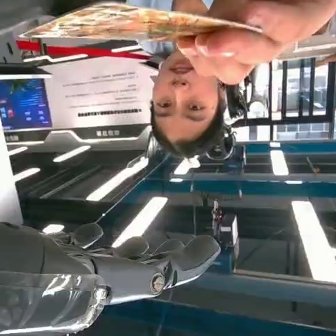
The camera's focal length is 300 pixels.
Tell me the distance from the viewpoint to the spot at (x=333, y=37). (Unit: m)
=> ~2.5 m
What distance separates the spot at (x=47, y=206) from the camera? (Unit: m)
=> ~3.6 m
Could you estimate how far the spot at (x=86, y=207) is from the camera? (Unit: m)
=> ~3.5 m
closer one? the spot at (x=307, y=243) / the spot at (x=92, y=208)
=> the spot at (x=307, y=243)
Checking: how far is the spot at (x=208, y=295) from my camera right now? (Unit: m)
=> ~2.4 m
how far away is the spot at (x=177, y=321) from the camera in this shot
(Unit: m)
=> ~2.0 m
